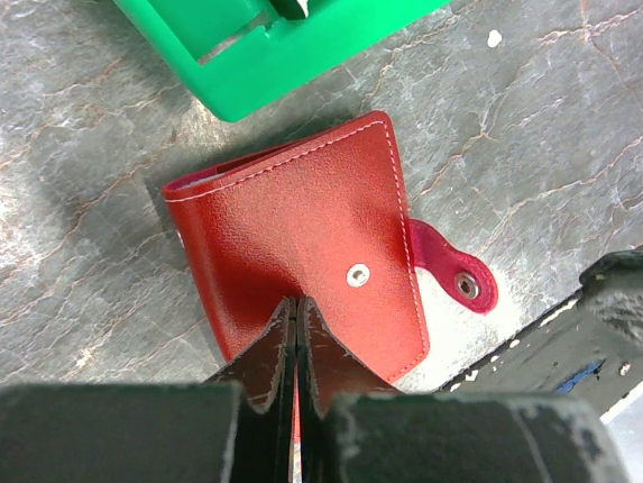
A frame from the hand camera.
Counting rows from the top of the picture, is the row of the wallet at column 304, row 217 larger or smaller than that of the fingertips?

smaller

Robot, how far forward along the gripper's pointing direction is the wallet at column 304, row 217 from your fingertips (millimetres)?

17

